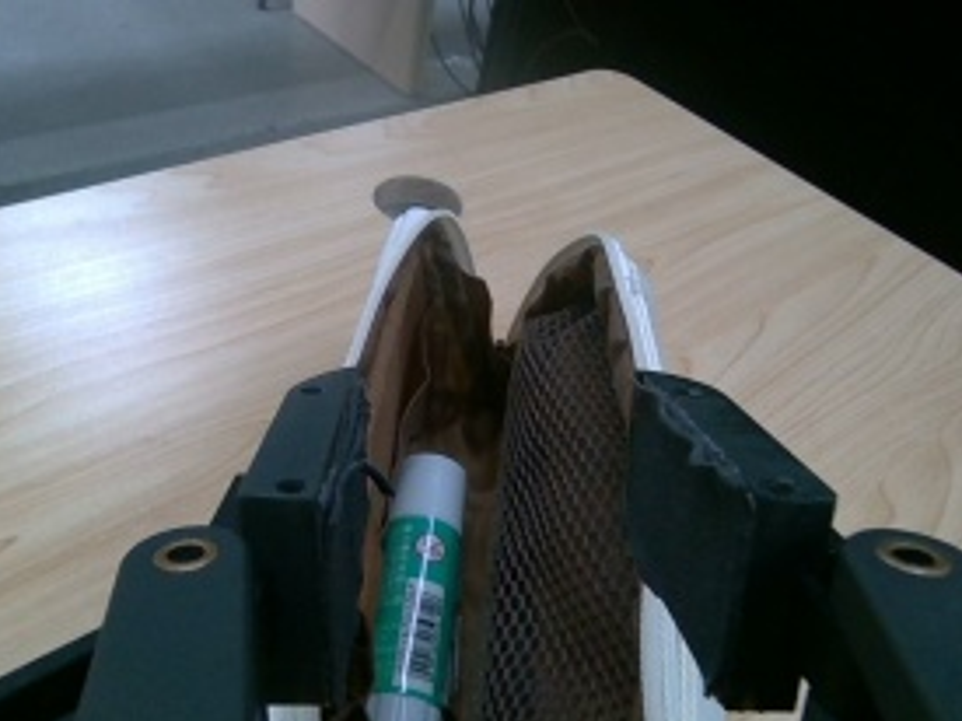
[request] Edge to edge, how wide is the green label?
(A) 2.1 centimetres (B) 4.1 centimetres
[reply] A
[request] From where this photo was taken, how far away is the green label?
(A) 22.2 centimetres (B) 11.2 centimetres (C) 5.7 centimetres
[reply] A
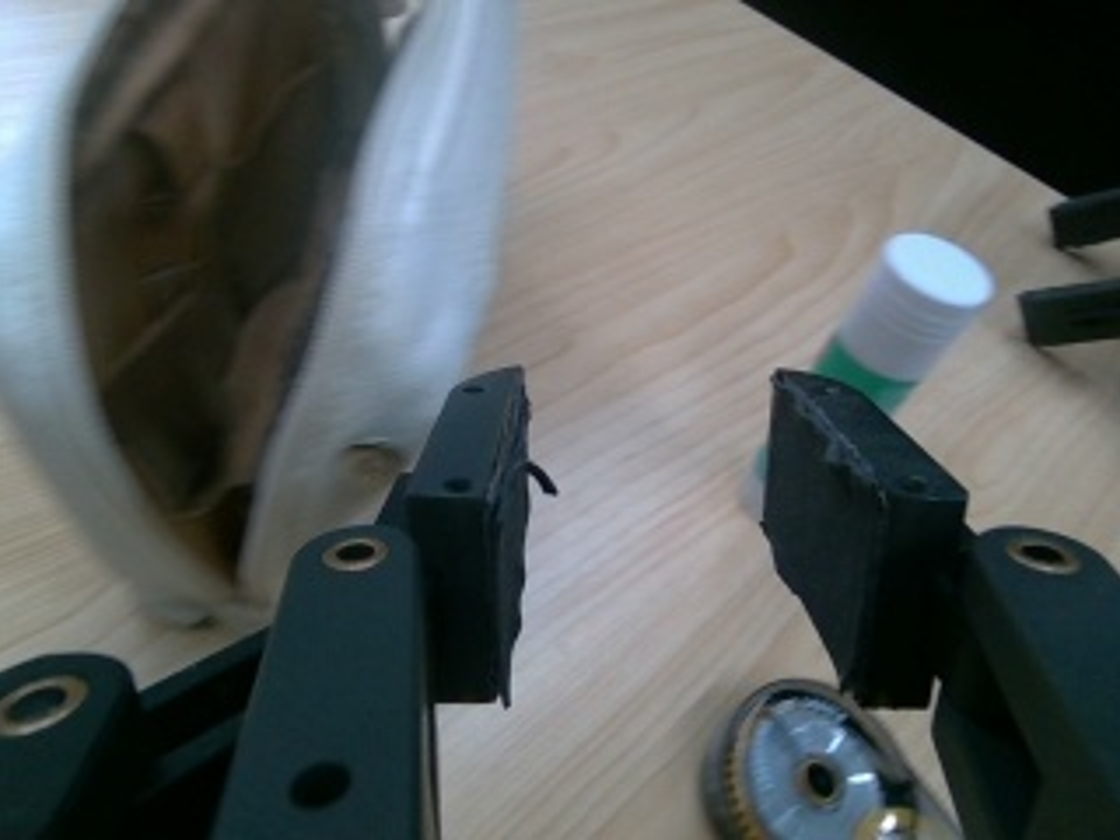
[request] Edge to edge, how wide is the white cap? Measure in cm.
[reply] 2.3 centimetres
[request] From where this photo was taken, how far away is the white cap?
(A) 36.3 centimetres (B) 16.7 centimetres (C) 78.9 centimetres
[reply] B
